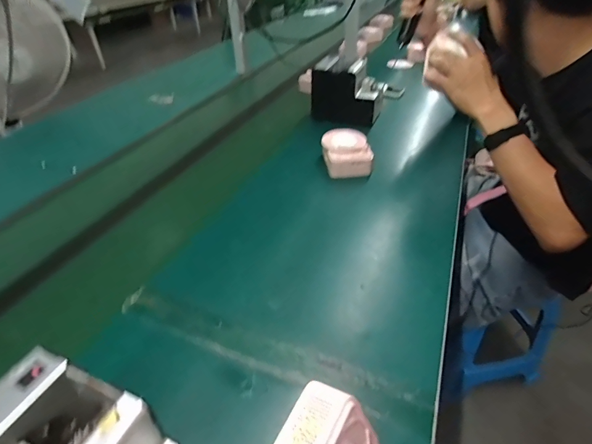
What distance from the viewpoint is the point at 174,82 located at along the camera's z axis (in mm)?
1385

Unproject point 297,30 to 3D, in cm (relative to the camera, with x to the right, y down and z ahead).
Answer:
(0.9, -113.5, 217.1)

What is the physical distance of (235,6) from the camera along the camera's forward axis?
4.273ft

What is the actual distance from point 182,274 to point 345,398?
651 millimetres

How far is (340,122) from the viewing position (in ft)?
3.402

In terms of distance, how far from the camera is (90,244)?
83.2cm

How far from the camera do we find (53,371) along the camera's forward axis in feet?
0.997

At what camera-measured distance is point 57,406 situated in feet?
1.046

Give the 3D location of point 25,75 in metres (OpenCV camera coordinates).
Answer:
(-0.818, -0.443, 1.108)

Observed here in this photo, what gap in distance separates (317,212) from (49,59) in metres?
0.999

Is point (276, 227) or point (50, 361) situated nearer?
point (50, 361)

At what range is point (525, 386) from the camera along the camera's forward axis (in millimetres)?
1091

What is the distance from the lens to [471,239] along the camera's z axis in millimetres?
871

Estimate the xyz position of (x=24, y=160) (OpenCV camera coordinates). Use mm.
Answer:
(-938, -212, 1265)

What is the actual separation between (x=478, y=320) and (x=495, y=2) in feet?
2.186

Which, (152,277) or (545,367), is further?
(545,367)

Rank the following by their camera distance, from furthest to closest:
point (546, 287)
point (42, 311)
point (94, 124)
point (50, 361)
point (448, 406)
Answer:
point (94, 124) → point (448, 406) → point (546, 287) → point (42, 311) → point (50, 361)

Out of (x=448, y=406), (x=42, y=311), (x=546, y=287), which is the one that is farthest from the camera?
(x=448, y=406)

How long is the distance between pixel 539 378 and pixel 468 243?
567mm

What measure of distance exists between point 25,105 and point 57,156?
0.188 meters

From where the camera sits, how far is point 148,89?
1373 mm

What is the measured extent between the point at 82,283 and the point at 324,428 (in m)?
0.710
